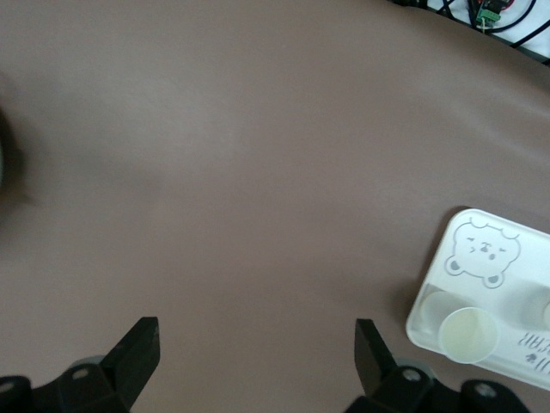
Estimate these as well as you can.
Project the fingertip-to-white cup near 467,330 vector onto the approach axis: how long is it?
I'd say 26.0 cm.

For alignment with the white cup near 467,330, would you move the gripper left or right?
The answer is right.

